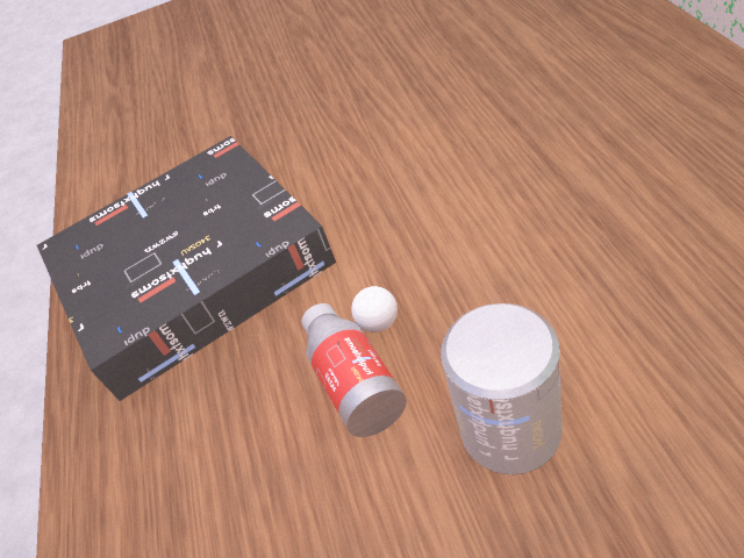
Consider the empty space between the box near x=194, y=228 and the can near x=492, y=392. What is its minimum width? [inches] 8
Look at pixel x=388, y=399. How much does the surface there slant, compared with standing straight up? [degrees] 0
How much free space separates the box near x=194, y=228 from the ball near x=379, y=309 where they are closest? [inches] 3
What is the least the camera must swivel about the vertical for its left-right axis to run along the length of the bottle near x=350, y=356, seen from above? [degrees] 63
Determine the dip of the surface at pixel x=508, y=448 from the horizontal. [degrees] 90
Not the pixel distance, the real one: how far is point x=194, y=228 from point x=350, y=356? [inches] 9
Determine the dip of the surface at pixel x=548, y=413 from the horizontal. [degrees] 90
